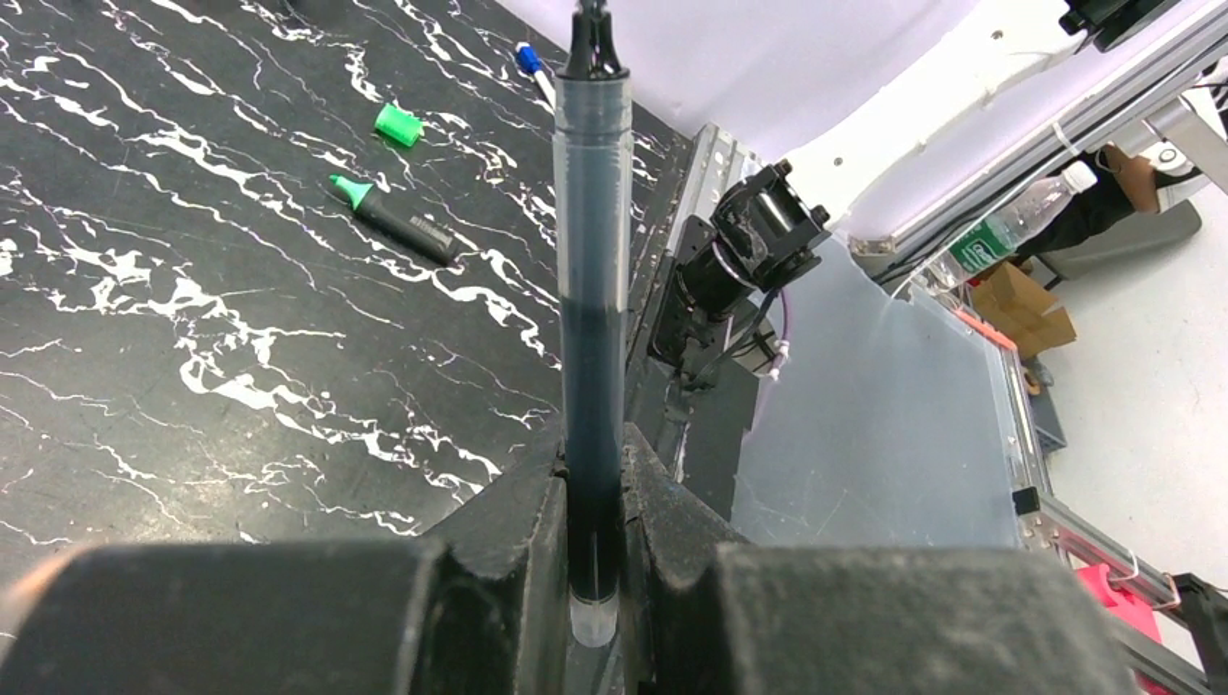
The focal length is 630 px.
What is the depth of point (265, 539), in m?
0.320
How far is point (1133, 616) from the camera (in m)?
0.723
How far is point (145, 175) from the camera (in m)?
0.380
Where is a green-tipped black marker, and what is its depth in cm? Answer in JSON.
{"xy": [398, 223], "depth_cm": 44.7}
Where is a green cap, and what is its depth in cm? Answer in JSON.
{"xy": [398, 123], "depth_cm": 49.6}
